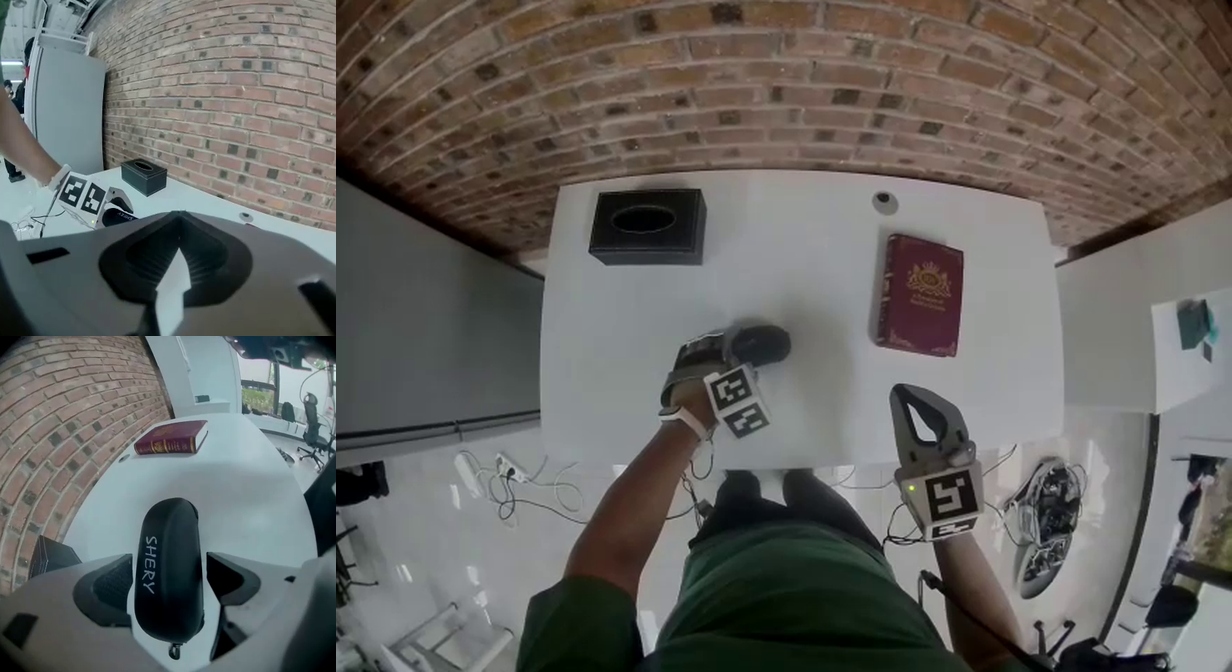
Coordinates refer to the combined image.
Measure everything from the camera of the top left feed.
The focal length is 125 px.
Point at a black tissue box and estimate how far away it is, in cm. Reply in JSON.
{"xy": [143, 175], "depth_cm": 49.2}
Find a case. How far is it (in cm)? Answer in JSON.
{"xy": [118, 215], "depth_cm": 30.4}
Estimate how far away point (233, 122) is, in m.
0.49
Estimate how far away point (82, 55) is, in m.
0.64
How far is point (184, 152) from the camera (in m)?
0.63
